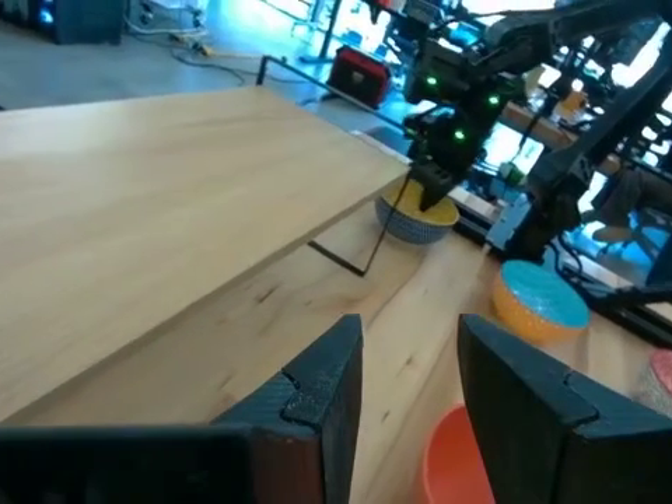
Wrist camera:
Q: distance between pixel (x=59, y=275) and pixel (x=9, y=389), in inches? 2.4 inches.
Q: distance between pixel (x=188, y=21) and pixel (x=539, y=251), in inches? 153.9 inches.
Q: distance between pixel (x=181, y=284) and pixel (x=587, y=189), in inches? 23.2 inches.
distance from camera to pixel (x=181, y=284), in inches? 9.1 inches.
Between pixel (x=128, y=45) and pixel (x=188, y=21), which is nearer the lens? Pixel (x=128, y=45).
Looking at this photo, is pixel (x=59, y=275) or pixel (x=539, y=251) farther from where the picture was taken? Pixel (x=539, y=251).
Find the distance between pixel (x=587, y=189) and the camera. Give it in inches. 24.3 inches.
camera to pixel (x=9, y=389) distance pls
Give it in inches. 6.4 inches.
